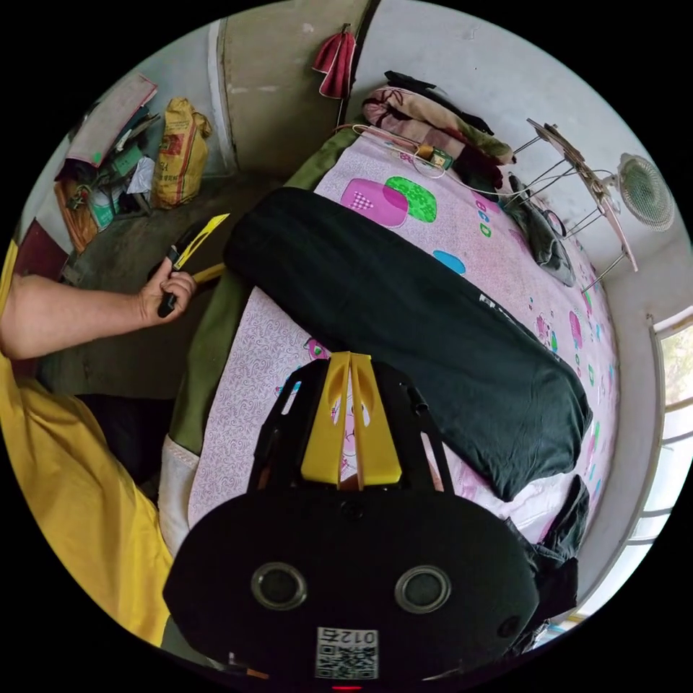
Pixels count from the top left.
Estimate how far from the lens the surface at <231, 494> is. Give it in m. 0.183m
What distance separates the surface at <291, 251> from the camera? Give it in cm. 23.9cm
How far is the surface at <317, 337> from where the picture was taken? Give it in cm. 23.9cm
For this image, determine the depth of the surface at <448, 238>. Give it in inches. 12.9in
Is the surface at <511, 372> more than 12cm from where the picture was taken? yes
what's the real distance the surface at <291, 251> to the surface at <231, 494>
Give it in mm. 314mm
